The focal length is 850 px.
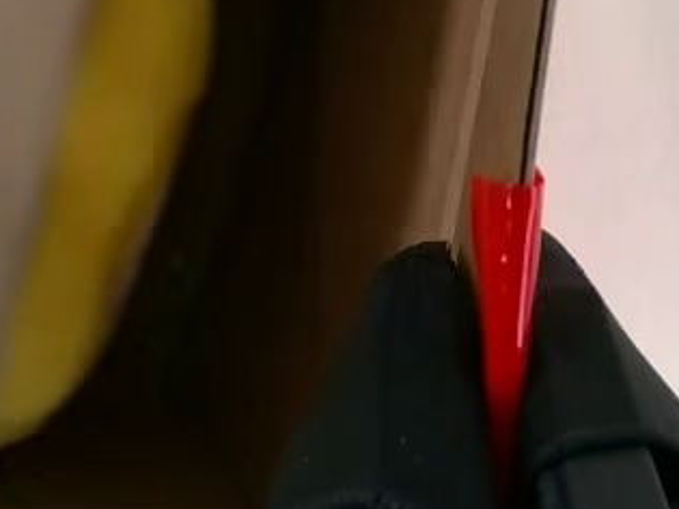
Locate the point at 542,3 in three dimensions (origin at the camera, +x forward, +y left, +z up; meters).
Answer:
(0.078, -0.019, 0.024)

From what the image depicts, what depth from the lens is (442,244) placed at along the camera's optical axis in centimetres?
8.6

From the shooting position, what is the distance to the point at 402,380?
0.065m

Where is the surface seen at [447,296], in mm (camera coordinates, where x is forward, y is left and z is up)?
(75, -9, -3)

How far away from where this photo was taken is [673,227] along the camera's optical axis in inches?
7.92

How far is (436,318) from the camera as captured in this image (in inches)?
2.85

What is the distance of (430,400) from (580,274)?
0.021 meters

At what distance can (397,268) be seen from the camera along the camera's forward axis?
3.13 inches

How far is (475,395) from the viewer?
65 millimetres

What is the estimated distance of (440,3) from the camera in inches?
4.51

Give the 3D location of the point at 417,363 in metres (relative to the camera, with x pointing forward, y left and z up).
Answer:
(0.067, -0.006, -0.008)

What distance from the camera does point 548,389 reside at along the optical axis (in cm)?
6.4

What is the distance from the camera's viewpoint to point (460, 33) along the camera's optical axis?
0.354 feet
